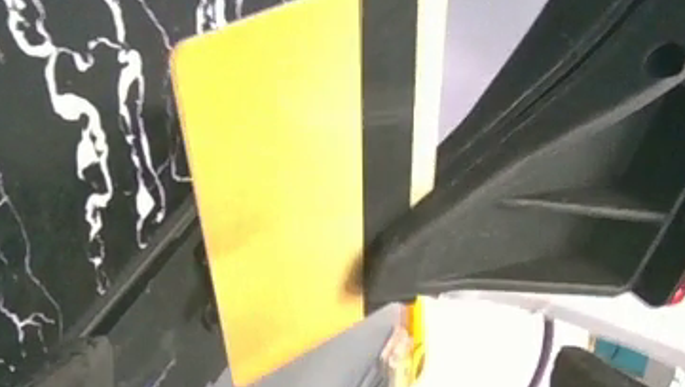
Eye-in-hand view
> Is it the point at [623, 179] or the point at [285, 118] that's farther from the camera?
The point at [623, 179]
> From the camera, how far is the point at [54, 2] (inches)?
~14.1 inches
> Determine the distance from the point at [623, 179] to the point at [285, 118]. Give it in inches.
~4.1 inches
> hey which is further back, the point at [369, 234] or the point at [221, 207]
The point at [369, 234]
